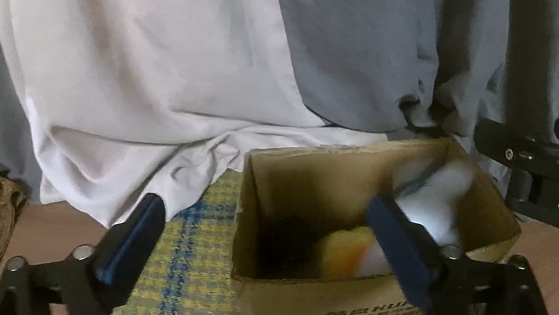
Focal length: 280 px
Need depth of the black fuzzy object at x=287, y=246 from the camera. 0.278 m
